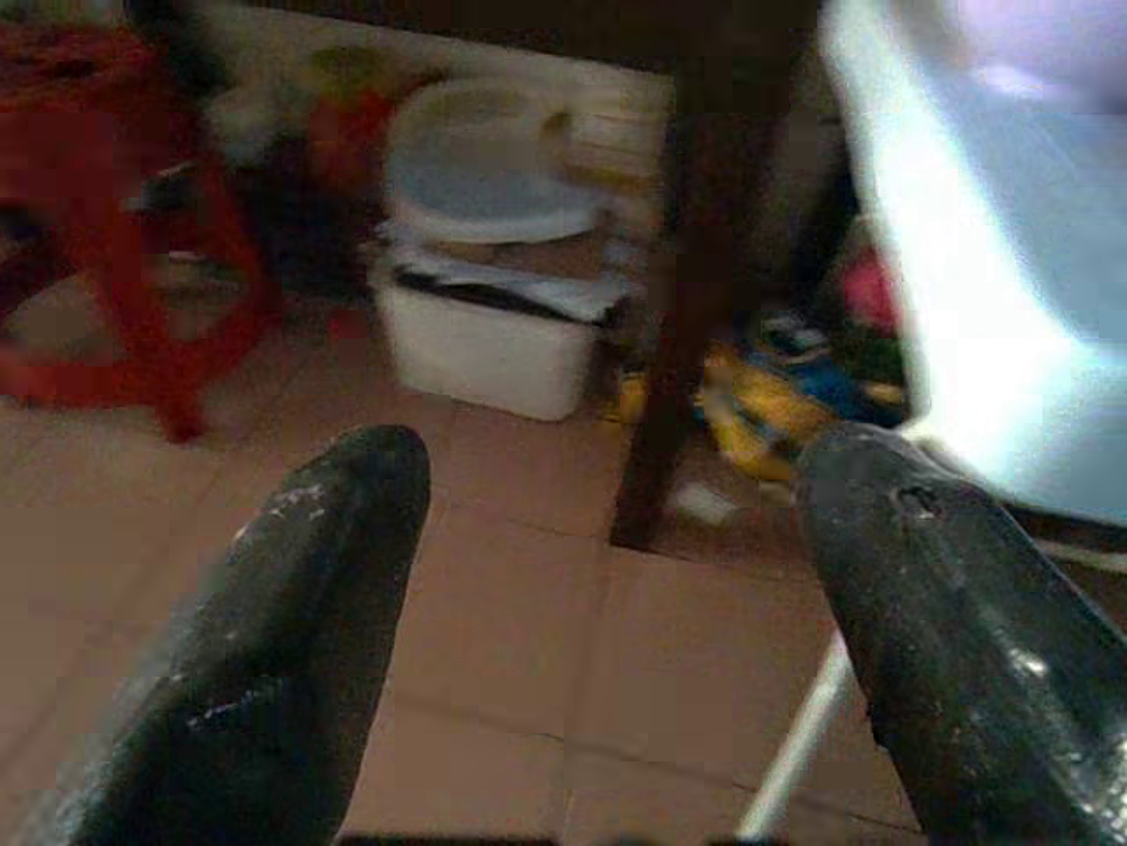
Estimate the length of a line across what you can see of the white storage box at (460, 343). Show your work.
True span ≈ 28.3 cm
Opposite edges: (384, 321), (585, 381)
Apparent span = √((585 − 384)² + (381 − 321)²) = 210 px
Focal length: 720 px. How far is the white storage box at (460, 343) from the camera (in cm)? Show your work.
Depth = focal length × true span / apparent span = 720 × 28.3 / 210 = 97.0 cm
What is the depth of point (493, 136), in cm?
106.5
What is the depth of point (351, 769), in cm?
7.4
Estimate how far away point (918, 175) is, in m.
0.264
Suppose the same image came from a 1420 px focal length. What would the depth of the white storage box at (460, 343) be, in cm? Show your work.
Depth = focal length × true span / apparent span = 1420 × 28.3 / 210 = 191.4 cm
